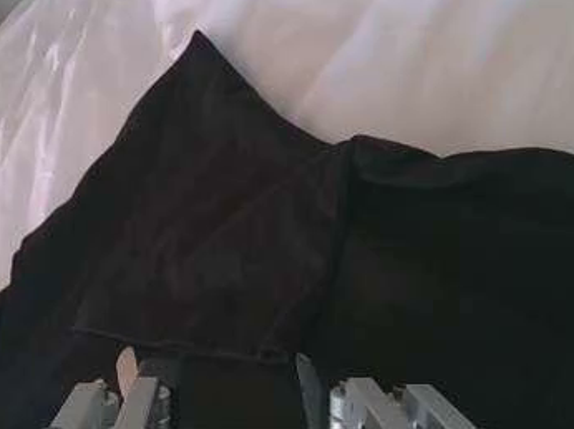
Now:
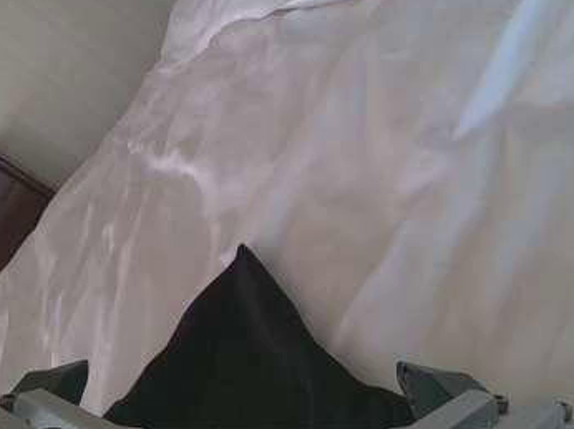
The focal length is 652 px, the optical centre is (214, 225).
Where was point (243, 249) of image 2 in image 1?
[197, 35]
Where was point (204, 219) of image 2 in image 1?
[156, 23]
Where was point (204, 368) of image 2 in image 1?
[153, 166]
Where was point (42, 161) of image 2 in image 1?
out of view
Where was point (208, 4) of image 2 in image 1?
out of view
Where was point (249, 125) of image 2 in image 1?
out of view
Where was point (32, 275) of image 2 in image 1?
out of view
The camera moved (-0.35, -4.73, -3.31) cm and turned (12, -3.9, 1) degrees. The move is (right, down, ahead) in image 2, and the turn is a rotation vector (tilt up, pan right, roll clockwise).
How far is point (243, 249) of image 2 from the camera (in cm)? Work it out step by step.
Match in image 1: (197, 35)
Lens distortion: small
Without the rotation = (197, 35) rotated by (-12, 3.9, -1) degrees = (239, 177)
Disparity in y = 177 - 249 = -72 px
Pixels from centre = 177 - 225 = -48 px
Depth = (focal length × move down - pixels from centre × move ahead) / disparity = (652 × (-4.73) - (-48) × (-3.31)) / (-72) = (-3083.96 - 158.88) / (-72) = -3242.84 / (-72) = 45.0 cm
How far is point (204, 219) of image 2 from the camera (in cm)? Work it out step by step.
Match in image 1: (156, 23)
Lens distortion: small
Without the rotation = (156, 23) rotated by (-12, 3.9, -1) degrees = (200, 167)
Disparity in y = 167 - 219 = -52 px
Pixels from centre = 167 - 225 = -58 px
Depth = (focal length × move down - pixels from centre × move ahead) / disparity = (652 × (-4.73) - (-58) × (-3.31)) / (-52) = (-3083.96 - 191.98) / (-52) = -3275.94 / (-52) = 63.0 cm
